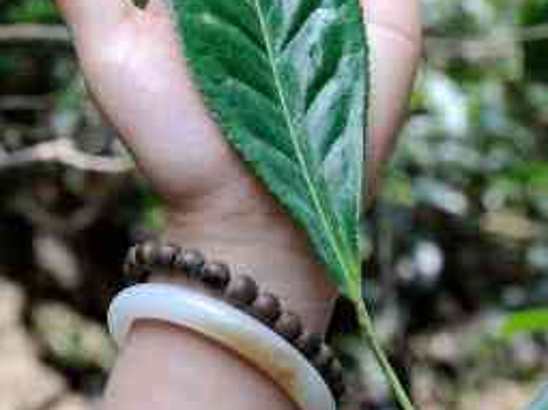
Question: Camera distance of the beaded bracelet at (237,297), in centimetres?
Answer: 58.3 centimetres

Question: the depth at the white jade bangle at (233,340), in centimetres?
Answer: 58.2 centimetres

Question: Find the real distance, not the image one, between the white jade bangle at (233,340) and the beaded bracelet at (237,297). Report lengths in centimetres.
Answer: 1.3 centimetres

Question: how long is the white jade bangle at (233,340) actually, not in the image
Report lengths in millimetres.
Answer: 74 millimetres

